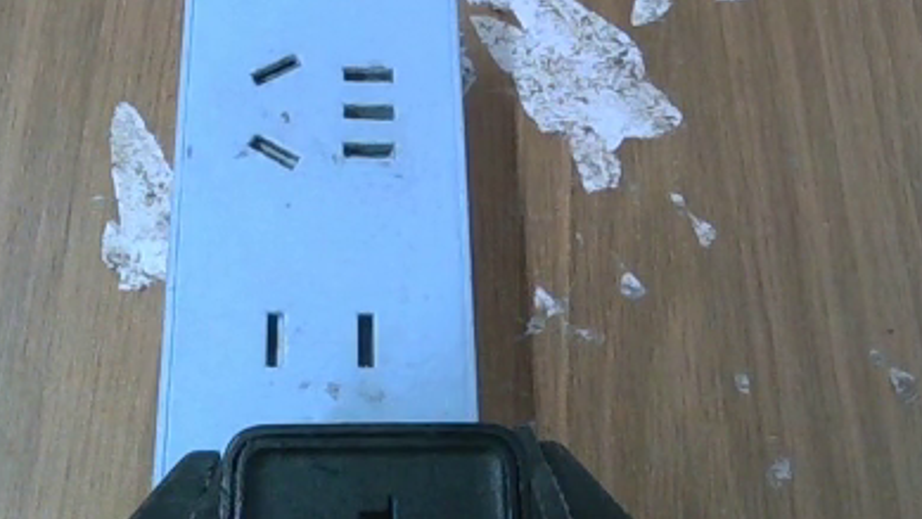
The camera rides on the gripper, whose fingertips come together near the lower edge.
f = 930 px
Along the tool axis, the grey power strip at [321, 207] sits beyond the tool tip by 4.9 centimetres.
The gripper is lined up with the grey power strip at [321, 207] once it moves 0.7 centimetres left and 0.8 centimetres up.
